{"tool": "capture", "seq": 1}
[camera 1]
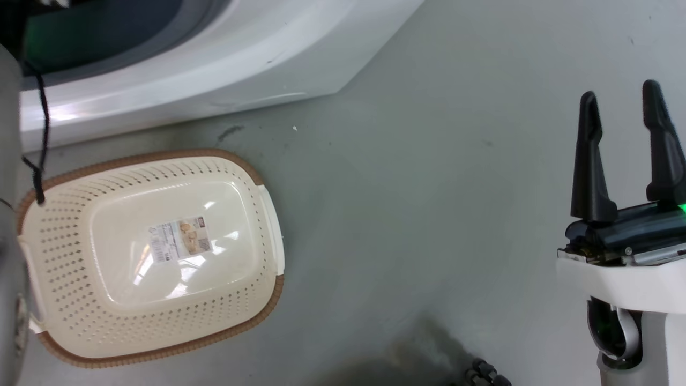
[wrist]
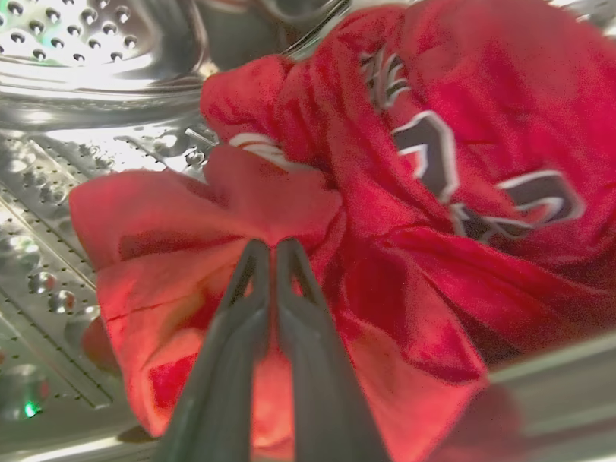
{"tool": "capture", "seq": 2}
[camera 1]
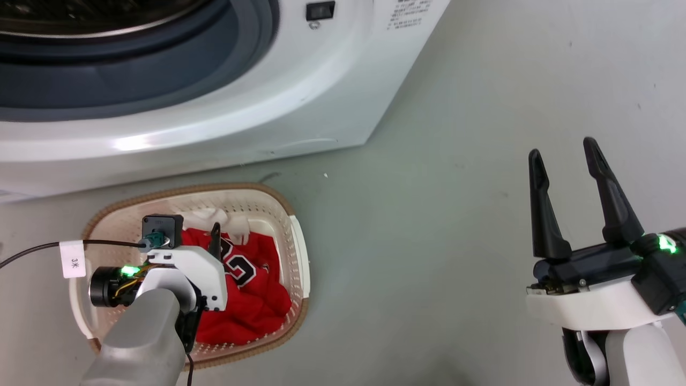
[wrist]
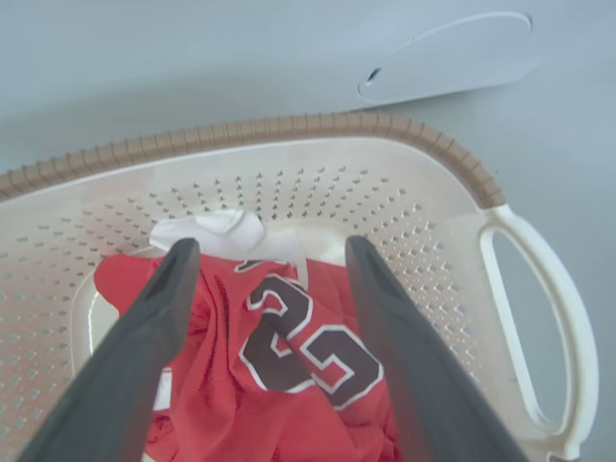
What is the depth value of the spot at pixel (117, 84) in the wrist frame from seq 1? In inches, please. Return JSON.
{"estimate_in": 11.2}
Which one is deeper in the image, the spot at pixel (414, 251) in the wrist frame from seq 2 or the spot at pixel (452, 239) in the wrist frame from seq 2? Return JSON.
{"estimate": "spot at pixel (414, 251) in the wrist frame from seq 2"}
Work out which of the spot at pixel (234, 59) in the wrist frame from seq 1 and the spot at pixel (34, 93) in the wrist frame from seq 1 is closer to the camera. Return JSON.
{"estimate": "spot at pixel (34, 93) in the wrist frame from seq 1"}
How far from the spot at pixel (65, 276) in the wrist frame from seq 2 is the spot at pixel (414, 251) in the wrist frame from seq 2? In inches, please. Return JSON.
{"estimate_in": 9.6}
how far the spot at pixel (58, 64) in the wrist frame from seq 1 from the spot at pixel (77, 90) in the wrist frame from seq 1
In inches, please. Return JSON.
{"estimate_in": 0.8}
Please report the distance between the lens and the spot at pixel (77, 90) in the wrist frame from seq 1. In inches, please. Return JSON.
{"estimate_in": 10.6}
